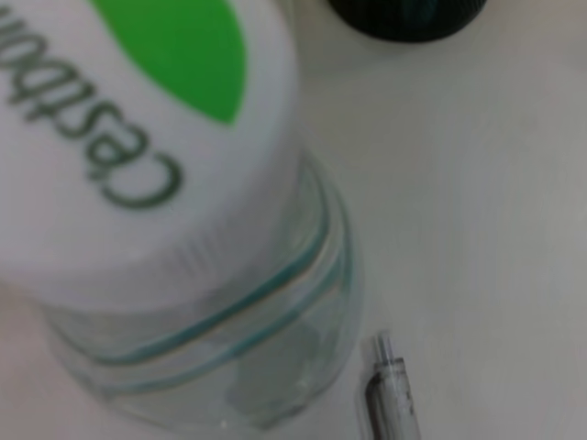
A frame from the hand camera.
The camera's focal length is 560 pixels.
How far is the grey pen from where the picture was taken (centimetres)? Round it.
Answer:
about 20 cm
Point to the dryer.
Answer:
I'd need a view that shows the dryer, and this one doesn't.
